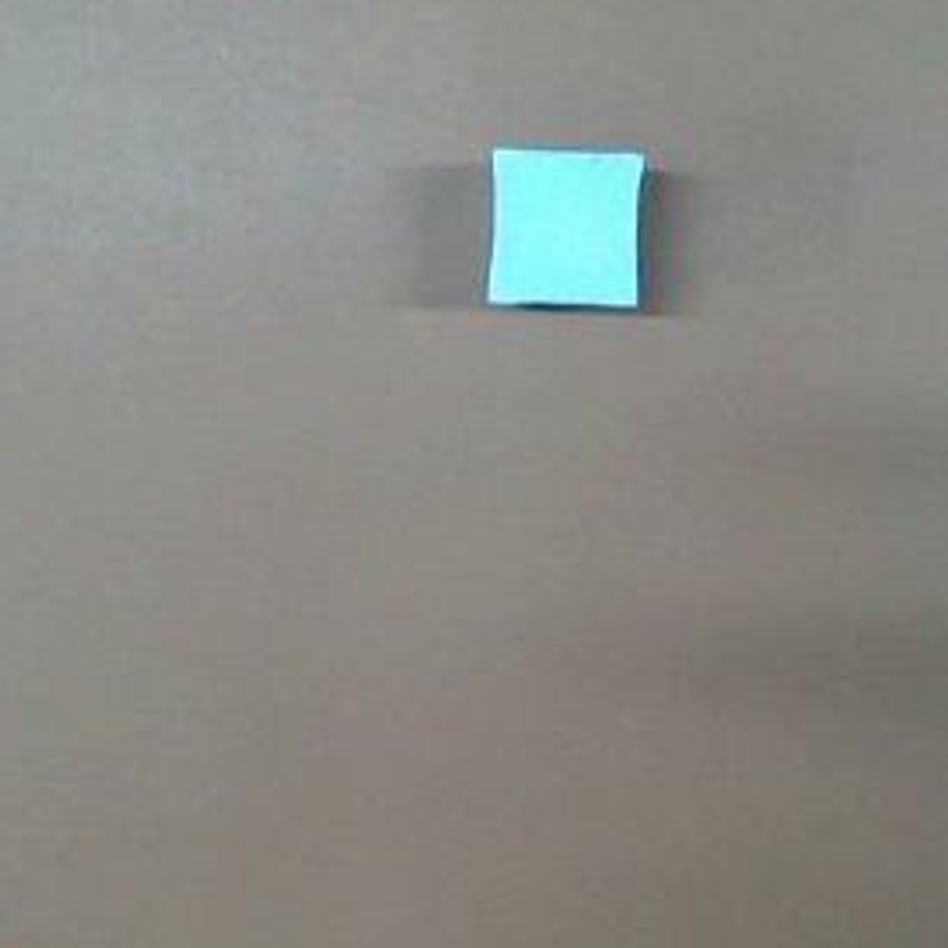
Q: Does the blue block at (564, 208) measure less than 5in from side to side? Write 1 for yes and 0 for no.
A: 1
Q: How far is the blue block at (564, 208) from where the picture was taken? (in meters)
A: 0.531m
